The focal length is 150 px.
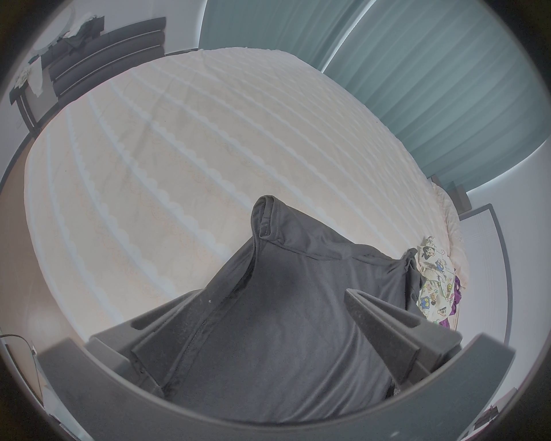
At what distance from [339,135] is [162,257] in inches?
20.39

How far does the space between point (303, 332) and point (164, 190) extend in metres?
0.282

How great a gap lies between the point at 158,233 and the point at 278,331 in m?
0.202

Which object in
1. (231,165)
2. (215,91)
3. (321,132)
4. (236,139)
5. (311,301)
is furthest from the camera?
(321,132)

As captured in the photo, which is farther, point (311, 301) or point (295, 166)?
point (295, 166)

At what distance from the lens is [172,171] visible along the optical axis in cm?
19.0

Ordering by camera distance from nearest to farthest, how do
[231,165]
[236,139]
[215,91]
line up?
[231,165] → [236,139] → [215,91]

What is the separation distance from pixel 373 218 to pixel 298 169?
221 millimetres

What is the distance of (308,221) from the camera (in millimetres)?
237

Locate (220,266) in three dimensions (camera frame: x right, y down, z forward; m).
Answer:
(-0.068, 0.057, 0.176)

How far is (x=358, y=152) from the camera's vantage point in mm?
410

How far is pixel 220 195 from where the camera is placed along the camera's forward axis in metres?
0.207

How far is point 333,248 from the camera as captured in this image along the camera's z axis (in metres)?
0.235

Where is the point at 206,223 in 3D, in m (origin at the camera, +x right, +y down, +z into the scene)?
(-0.091, 0.004, 0.187)

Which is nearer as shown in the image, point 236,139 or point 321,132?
point 236,139

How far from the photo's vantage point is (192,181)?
197 mm

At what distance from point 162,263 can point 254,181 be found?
176 mm

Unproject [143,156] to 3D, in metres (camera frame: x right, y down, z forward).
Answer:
(-0.211, -0.103, 0.178)

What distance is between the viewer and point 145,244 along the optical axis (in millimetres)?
148

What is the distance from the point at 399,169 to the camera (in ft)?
1.748

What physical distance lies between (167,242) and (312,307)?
0.720 feet

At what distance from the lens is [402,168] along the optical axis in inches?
22.26

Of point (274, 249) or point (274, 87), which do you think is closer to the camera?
point (274, 249)
